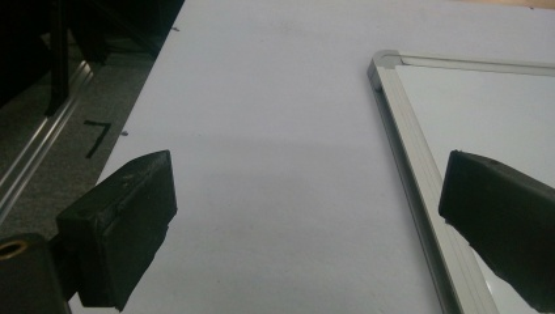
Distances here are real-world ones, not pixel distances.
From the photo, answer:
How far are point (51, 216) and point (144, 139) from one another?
37.37 inches

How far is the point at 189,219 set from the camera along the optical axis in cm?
14.6

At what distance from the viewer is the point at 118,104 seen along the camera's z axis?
3.906 ft

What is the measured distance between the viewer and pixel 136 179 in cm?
7.1

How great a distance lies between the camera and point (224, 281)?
0.423ft

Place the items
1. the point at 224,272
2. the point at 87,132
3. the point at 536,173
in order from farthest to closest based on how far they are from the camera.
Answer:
the point at 87,132, the point at 536,173, the point at 224,272

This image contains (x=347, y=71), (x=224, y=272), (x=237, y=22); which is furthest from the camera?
(x=237, y=22)

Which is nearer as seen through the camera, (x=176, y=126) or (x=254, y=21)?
(x=176, y=126)

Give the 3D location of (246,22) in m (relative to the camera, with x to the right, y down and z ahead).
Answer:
(-0.030, -0.130, 0.273)

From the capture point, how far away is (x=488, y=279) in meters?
0.137

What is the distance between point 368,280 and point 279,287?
0.141 ft

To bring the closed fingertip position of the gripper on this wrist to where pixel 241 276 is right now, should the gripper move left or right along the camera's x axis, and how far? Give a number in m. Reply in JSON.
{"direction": "left", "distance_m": 0.027}

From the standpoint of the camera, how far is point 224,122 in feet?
0.625

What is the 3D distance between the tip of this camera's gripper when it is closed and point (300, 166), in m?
0.062

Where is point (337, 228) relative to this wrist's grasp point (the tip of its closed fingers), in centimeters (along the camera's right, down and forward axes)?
(2.2, 3.6, 3.9)

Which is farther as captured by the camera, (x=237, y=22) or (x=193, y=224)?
(x=237, y=22)

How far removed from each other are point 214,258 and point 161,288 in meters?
0.025

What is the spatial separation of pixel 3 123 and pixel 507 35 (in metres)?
1.489

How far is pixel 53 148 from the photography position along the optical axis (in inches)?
40.24

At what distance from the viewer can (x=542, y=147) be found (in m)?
0.192

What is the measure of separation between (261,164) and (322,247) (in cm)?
6.0

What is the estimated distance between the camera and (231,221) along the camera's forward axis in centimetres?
14.8

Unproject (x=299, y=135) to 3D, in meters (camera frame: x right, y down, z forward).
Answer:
(0.014, -0.015, 0.189)

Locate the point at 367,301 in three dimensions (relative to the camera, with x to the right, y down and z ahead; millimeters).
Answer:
(41, 66, 129)

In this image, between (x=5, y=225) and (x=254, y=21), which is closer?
(x=254, y=21)

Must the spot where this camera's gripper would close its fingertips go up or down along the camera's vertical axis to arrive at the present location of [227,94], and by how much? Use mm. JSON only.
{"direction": "up", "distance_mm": 47}

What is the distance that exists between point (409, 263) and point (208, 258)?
3.90 inches
